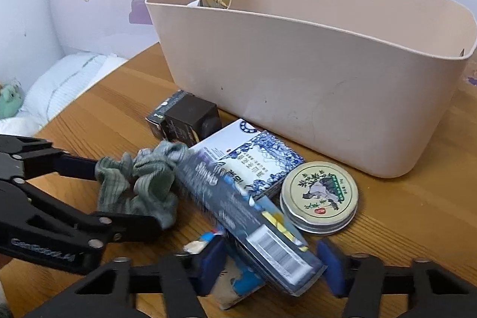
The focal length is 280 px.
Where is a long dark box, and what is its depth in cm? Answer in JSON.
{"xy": [247, 219], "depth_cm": 14.6}
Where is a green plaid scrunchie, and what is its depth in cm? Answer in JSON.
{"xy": [139, 183], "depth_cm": 17.7}
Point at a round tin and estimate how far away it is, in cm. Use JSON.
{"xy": [319, 196], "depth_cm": 18.7}
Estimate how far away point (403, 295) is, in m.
0.16
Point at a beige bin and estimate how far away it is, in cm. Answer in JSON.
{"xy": [315, 77], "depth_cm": 16.4}
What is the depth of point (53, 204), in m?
0.12
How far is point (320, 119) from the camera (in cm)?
19.2
